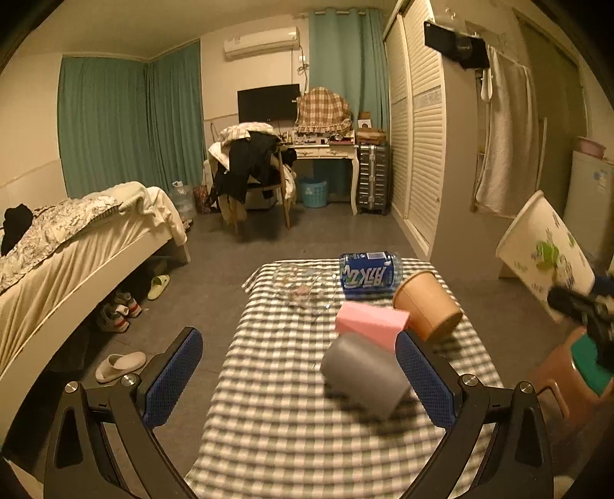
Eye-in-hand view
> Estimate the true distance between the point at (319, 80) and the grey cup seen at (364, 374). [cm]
They're about 281.1cm apart.
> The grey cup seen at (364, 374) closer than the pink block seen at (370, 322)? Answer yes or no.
yes
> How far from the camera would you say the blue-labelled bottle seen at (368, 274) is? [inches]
Estimated at 15.6in.
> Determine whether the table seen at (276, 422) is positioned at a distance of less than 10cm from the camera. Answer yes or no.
no
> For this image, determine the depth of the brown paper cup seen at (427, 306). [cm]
Looks like 28.4cm.
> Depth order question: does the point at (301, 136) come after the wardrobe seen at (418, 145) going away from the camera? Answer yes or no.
yes
